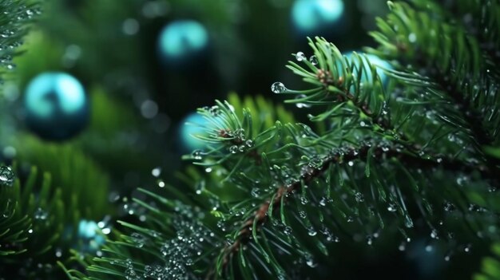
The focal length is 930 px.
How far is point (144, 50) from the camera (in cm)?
59.8
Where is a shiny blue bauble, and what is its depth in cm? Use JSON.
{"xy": [56, 106], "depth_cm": 54.5}
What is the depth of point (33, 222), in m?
0.45
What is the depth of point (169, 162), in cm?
56.7
